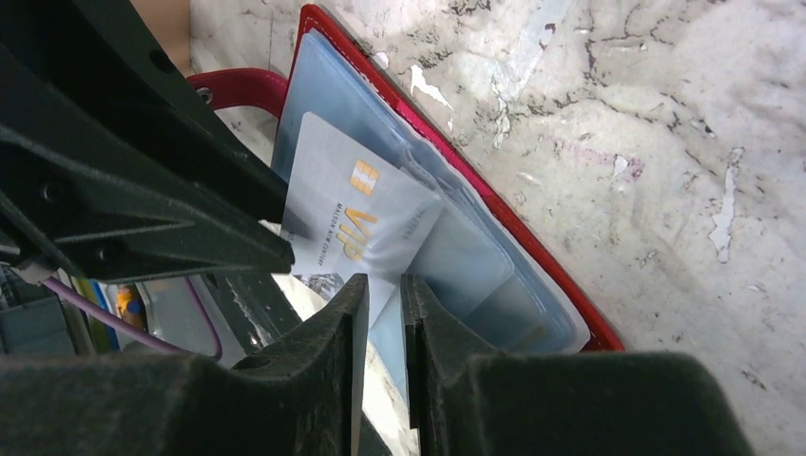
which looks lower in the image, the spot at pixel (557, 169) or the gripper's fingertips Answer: In the image, the gripper's fingertips appear lower than the spot at pixel (557, 169).
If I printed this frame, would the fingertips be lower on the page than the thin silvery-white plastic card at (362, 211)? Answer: Yes.
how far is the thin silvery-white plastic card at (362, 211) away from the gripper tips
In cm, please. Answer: Something like 2.7 centimetres.
